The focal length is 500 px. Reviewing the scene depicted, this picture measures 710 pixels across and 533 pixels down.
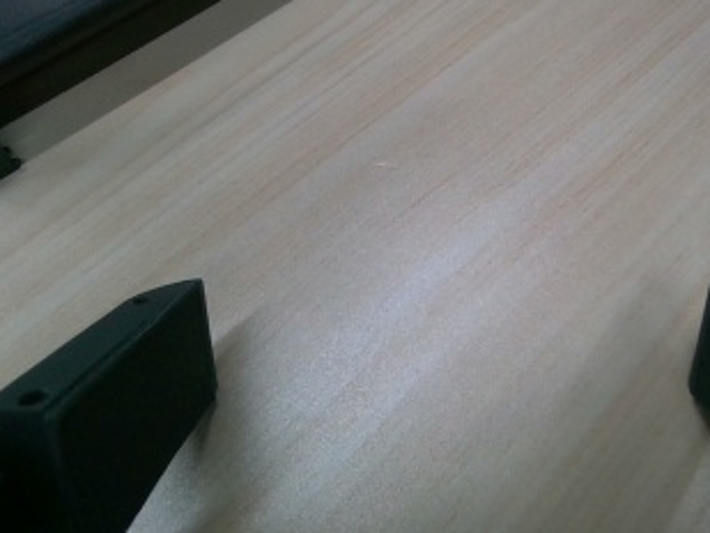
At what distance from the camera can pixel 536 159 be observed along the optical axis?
146mm

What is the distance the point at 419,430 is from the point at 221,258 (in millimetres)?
69

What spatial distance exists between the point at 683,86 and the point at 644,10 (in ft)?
0.130

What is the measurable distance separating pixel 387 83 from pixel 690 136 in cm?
9.8

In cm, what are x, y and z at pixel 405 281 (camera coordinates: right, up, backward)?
(1.4, -0.4, -13.0)

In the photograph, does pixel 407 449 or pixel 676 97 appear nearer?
pixel 407 449

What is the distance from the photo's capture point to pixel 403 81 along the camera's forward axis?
0.542 feet

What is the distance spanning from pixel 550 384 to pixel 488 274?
3.2 centimetres

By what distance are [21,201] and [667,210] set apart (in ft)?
0.615

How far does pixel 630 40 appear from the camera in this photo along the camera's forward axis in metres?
0.168

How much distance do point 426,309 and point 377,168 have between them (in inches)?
1.83

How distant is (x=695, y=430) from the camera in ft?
0.335

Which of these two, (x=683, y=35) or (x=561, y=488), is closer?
(x=561, y=488)

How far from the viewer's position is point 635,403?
110 mm

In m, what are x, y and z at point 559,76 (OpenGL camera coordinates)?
(0.069, 0.064, -0.161)

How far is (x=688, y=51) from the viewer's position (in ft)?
0.536

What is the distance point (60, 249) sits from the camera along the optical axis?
0.476 ft

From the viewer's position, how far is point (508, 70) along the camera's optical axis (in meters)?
0.164

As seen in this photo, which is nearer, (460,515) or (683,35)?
(460,515)

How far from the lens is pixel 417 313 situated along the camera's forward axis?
0.126 metres

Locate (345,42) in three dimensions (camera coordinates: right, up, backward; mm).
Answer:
(-3, 79, -177)
